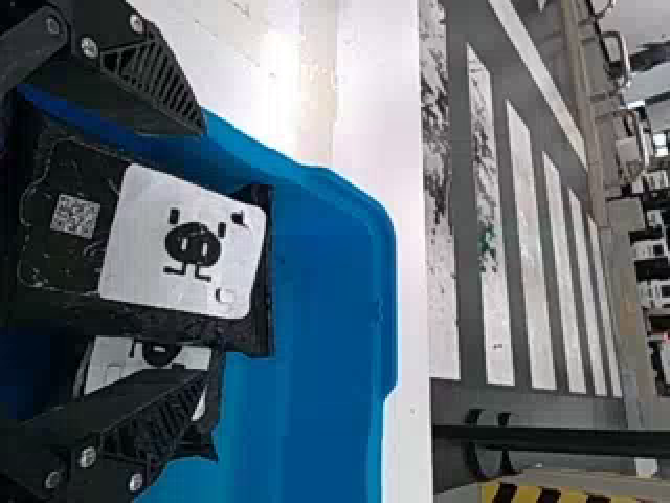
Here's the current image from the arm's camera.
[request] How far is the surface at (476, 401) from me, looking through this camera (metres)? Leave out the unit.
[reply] 2.2
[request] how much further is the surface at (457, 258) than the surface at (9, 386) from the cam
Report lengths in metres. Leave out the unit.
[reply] 2.1
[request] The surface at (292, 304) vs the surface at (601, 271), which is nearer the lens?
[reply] surface at (292, 304)
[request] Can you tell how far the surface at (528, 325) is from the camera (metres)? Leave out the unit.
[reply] 3.0
